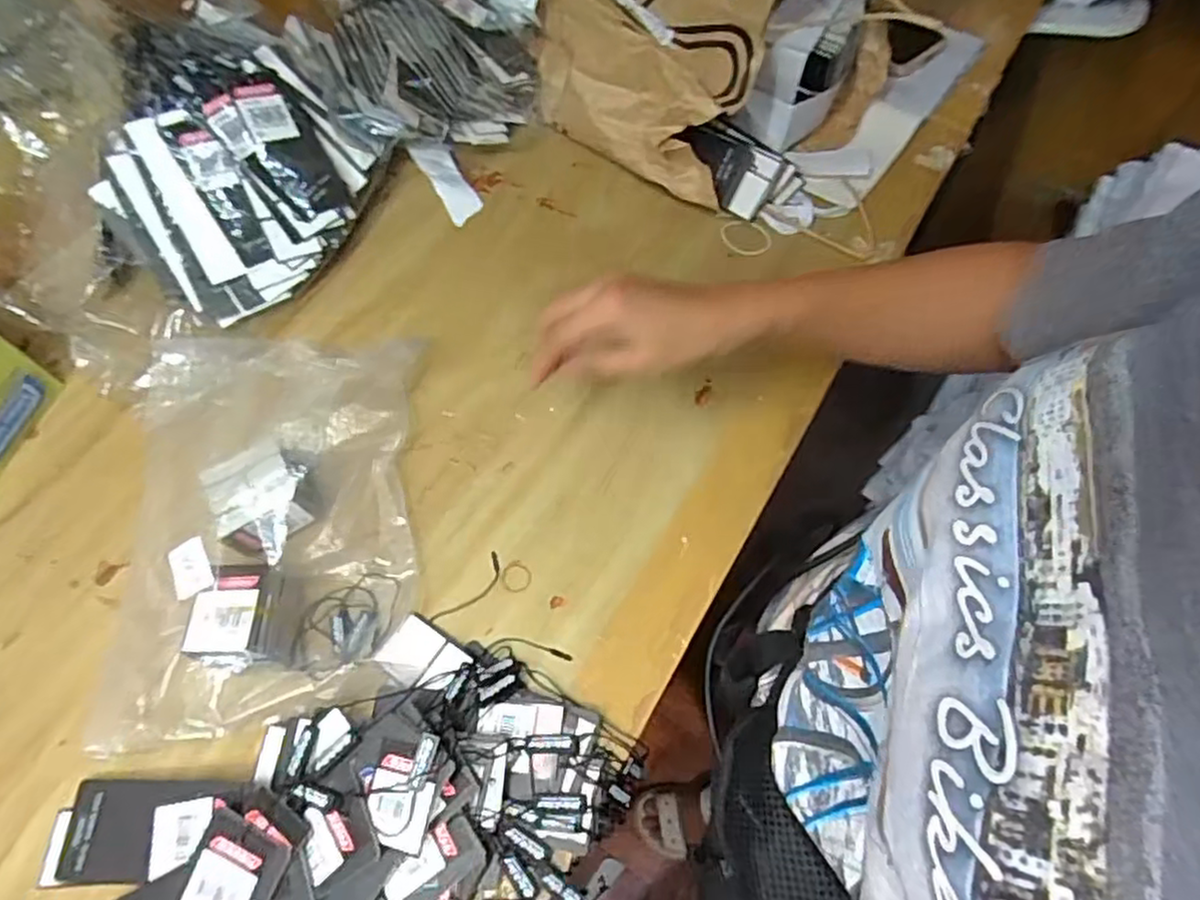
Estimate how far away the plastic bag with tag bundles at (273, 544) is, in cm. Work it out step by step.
Edge pixels: (210, 333), (210, 742)
Physical size: about 26.2 cm
Apparent size = 742 - 333 = 409 px
Focal length: about 690 px
Distance from the camera = focal length * physical size / apparent size = 690 * 26.2 / 409 = 44.2 cm
